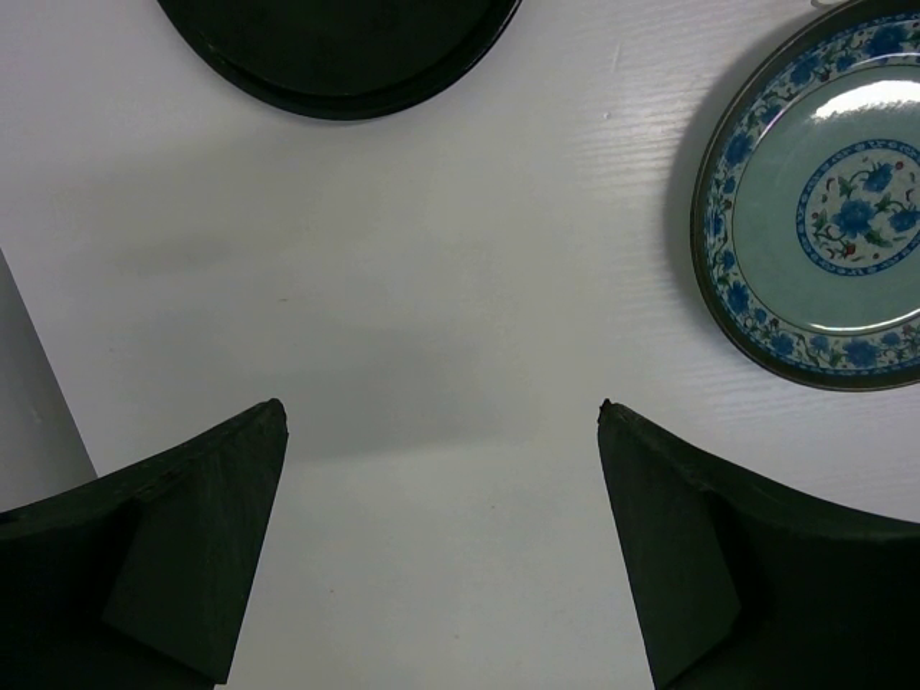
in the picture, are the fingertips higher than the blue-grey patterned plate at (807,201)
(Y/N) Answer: N.
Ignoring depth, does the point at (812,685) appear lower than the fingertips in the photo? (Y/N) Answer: Y.
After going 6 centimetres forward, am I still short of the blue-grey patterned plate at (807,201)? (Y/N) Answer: Y
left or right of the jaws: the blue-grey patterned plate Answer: My answer: right.
